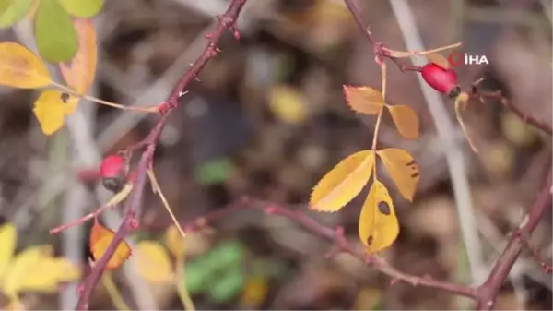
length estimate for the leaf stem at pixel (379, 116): 3.8 centimetres
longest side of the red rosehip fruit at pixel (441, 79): 1.4 centimetres
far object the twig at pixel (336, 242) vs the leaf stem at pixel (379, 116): The twig
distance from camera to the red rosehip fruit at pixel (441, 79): 34.5 centimetres
